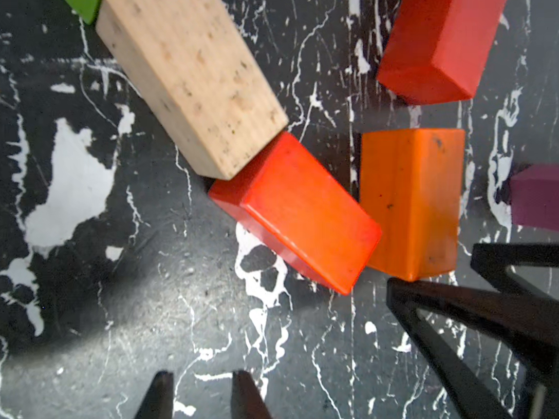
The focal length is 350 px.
Is point column 185, row 5 in front of point column 505, row 14, as seen from the camera?
Answer:
Yes.
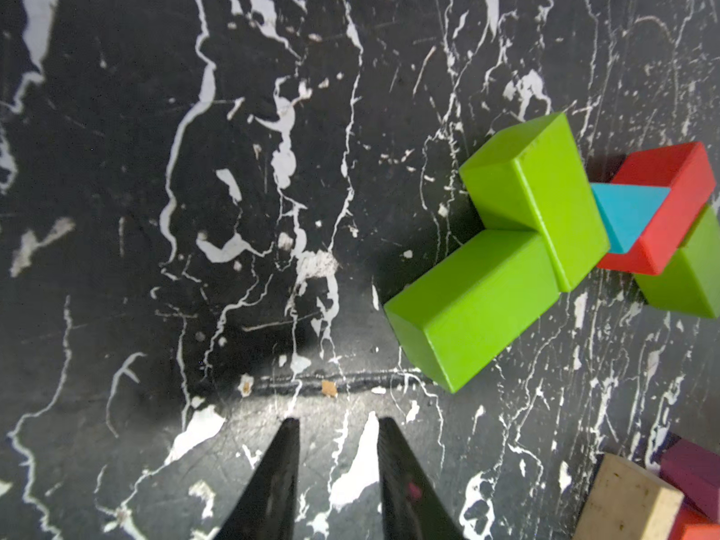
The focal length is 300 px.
Is point column 560, row 96 in front of point column 347, row 399, as seen from the camera?
Answer:
No.
